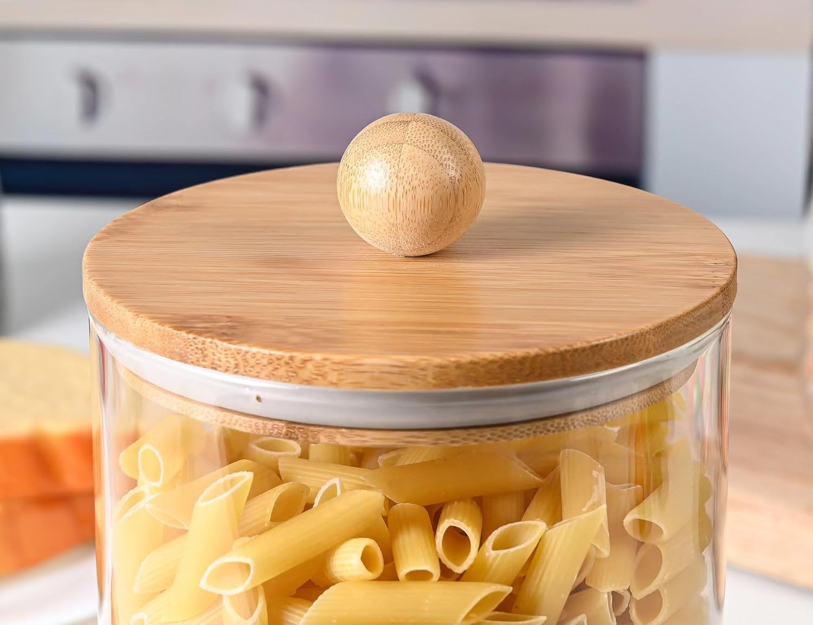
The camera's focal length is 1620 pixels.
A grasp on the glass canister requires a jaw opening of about 4 inches.
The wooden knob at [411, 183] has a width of 1 inch.
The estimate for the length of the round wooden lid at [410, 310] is 4 inches.
